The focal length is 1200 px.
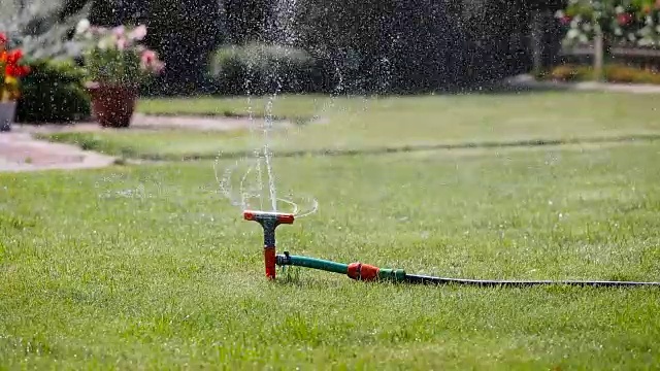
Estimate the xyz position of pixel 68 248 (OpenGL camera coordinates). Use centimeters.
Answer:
(-109, -26, -497)

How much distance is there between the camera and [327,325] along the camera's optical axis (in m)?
3.71

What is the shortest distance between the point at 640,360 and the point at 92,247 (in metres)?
2.49

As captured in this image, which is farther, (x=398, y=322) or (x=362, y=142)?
(x=362, y=142)

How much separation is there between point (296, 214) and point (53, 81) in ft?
19.9

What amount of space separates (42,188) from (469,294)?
3.30 metres

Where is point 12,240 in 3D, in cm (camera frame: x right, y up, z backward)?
(-137, -24, -517)

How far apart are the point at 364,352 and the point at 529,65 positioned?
1316cm

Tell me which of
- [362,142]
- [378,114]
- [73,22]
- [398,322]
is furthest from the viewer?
[73,22]

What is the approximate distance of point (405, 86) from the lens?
1461 cm

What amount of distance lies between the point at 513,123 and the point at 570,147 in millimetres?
2025

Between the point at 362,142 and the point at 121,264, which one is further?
the point at 362,142

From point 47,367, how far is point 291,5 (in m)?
11.9

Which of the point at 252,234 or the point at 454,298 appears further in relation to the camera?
the point at 252,234

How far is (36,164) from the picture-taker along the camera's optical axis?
25.2ft

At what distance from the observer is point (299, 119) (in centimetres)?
1090

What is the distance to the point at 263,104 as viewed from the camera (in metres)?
13.3

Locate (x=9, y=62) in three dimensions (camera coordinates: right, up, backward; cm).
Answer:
(-265, 102, -991)

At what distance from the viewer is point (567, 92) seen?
46.5 feet

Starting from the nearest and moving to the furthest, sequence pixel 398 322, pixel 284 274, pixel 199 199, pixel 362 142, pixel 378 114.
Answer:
pixel 398 322 < pixel 284 274 < pixel 199 199 < pixel 362 142 < pixel 378 114

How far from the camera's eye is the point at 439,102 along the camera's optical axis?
13086 millimetres

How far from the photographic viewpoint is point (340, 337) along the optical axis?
3.58m

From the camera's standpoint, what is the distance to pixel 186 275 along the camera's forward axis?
14.6 feet
